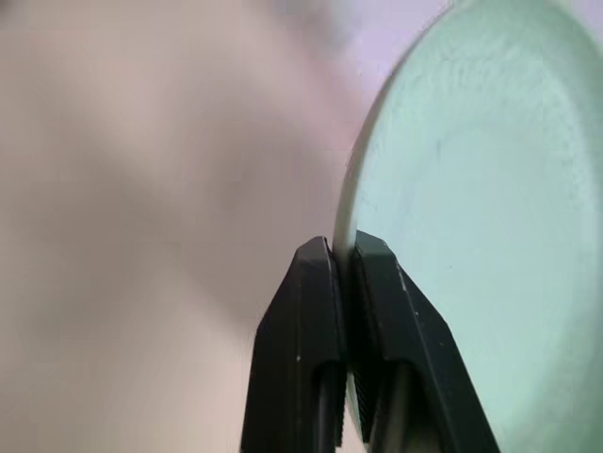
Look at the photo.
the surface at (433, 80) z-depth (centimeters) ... 12.2
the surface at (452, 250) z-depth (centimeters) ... 13.3
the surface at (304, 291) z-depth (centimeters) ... 6.9
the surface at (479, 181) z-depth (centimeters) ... 14.2
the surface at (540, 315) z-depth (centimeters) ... 16.2
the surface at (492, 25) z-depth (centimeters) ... 12.7
